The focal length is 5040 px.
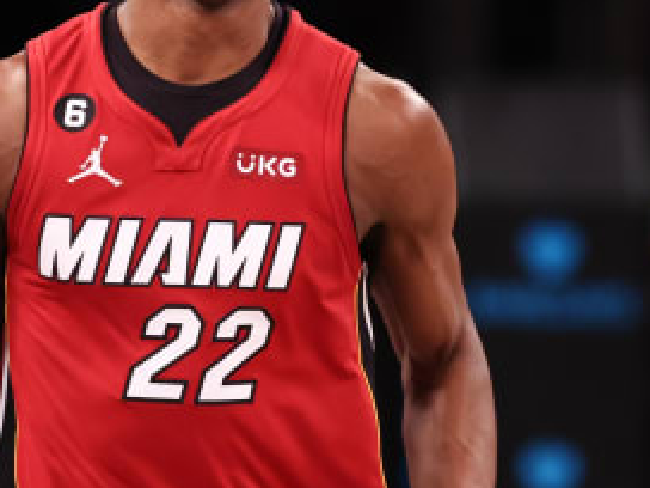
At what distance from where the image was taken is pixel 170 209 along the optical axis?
8996 mm

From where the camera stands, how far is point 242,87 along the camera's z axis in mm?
9208

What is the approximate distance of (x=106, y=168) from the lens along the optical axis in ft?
29.8

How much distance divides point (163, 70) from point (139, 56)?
0.25 ft

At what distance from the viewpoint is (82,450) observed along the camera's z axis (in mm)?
9081

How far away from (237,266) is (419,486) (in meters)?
0.71

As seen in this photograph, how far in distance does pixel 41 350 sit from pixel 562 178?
873 cm

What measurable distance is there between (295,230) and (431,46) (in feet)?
29.9

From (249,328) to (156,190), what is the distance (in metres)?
0.31

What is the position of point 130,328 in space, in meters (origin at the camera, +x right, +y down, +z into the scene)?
(-0.35, 0.15, 8.99)

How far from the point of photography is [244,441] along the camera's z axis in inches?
353

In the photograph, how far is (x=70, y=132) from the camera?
361 inches

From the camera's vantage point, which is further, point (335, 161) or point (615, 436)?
point (615, 436)

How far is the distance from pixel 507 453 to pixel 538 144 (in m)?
1.11

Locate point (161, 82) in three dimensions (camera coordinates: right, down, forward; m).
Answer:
(-0.30, -0.30, 9.23)

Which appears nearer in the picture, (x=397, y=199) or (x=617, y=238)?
(x=397, y=199)

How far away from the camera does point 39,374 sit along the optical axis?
9195 millimetres

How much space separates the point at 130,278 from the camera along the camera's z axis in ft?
29.4

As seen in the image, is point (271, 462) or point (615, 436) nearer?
point (271, 462)

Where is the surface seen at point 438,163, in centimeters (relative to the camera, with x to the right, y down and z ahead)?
(21, -15, 922)

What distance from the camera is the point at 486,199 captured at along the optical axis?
17522 millimetres
